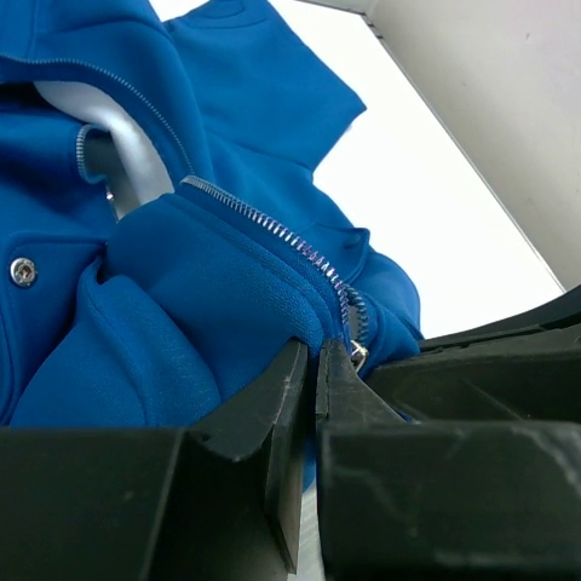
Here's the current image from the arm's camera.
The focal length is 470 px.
Q: Is the teeth at (275, 231) found on the right side of the jaws from the camera's view?
A: No.
Q: How far in front of the end effector tip, along its axis, is the teeth at (275, 231)? No need to be exact. Don't use digits.
A: One inch.
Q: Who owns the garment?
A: Can't tell from the photo.
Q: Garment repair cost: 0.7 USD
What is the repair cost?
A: 0.7 USD
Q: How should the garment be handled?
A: Gently, without snagging the zipper.
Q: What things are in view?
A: A blue garment with a zipper and a metal snap, black gripper jaws, a white surface and a pale wall.
